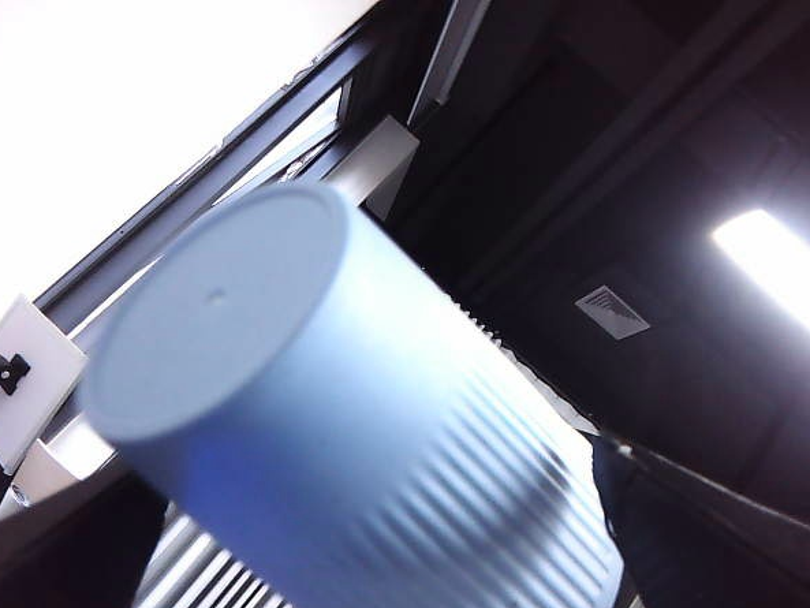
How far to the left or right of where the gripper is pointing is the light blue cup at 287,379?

15 mm left

